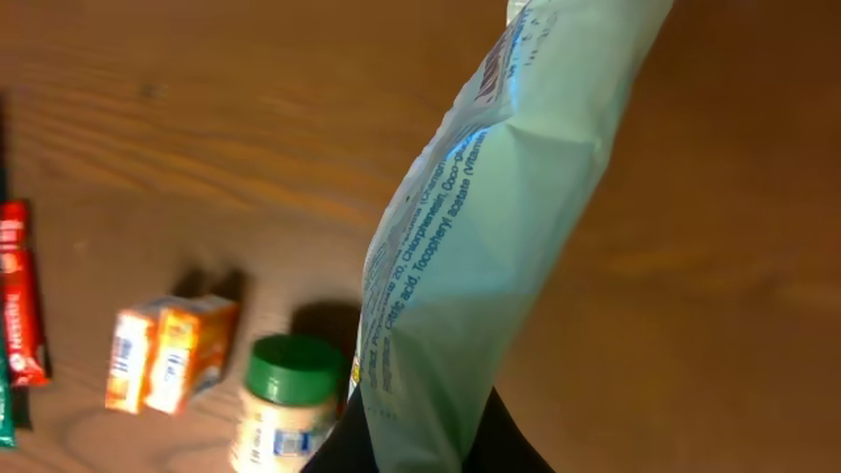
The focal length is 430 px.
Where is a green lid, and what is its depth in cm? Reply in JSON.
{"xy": [296, 363], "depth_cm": 28.4}
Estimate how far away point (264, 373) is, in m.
0.28
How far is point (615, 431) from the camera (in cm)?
30.8
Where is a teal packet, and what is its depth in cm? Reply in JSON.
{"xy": [497, 185], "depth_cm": 6.8}
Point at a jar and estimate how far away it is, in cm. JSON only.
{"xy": [287, 393], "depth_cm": 27.2}
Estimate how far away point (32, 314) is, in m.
0.36
